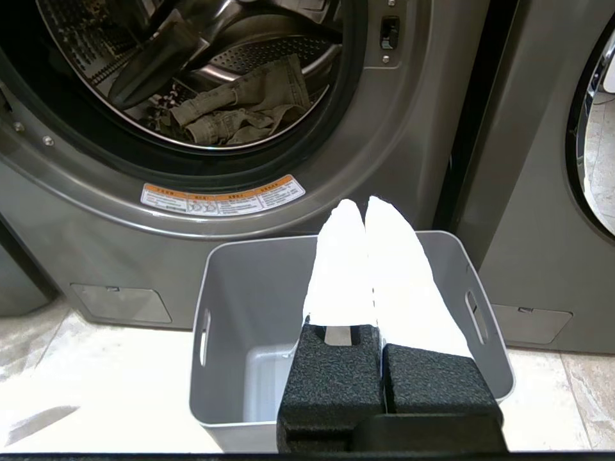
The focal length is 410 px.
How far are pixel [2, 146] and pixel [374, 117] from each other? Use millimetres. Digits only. 475
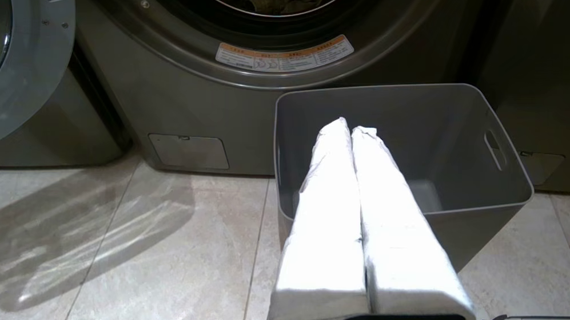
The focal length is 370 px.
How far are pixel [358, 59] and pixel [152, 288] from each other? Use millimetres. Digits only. 582
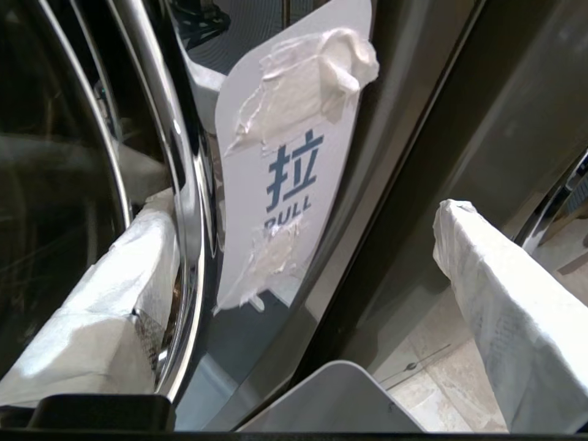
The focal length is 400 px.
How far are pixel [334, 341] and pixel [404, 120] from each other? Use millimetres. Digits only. 227
